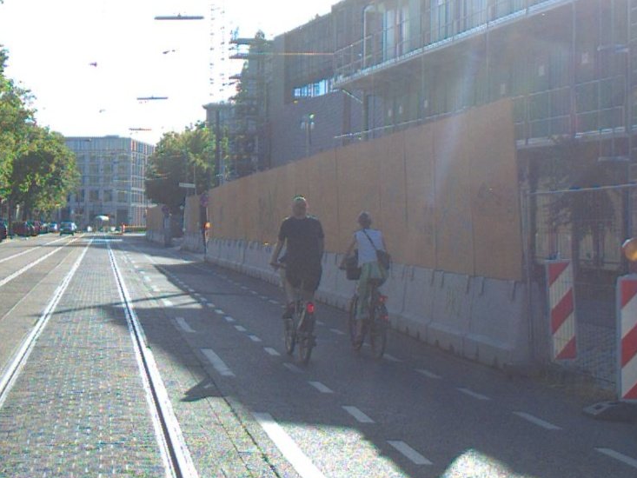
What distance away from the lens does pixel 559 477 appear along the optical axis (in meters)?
9.04

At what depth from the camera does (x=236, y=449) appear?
31.5ft

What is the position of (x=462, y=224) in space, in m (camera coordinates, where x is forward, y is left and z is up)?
(18.93, -1.88, 0.18)

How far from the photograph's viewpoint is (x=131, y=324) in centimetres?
2054

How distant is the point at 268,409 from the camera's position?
469 inches

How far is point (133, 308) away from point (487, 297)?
9213 mm

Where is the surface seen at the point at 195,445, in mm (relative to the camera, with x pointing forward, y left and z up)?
(9686, 846, -1357)

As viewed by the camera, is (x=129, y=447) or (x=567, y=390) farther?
(x=567, y=390)

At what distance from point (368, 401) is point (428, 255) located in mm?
8595

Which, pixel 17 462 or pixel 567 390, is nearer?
pixel 17 462

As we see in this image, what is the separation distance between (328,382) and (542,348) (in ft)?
10.9

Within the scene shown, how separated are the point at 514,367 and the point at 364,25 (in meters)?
34.5

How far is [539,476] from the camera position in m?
9.13

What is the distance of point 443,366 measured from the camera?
16.8 metres

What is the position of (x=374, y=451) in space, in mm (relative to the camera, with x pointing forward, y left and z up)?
(9786, -380, -1392)

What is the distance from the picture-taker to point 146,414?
437 inches

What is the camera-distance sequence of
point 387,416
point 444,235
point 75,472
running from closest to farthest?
point 75,472 < point 387,416 < point 444,235

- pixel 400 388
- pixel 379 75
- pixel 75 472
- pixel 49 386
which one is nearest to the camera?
pixel 75 472

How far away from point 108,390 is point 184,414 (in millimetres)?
1590

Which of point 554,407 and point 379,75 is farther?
point 379,75

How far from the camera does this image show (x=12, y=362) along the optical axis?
48.9ft

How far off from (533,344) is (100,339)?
5438 millimetres

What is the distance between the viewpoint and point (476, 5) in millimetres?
39351
